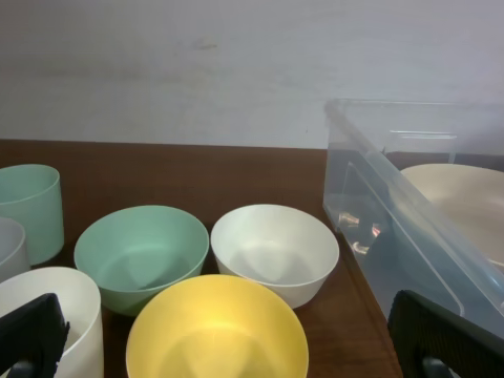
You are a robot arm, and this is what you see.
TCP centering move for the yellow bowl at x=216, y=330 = Left: 1.1 cm, down: 15.7 cm
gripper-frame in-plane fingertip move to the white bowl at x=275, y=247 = Right: 5.0 cm, down: 15.1 cm
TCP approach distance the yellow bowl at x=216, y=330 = 13.2 cm
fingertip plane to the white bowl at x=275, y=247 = 24.1 cm
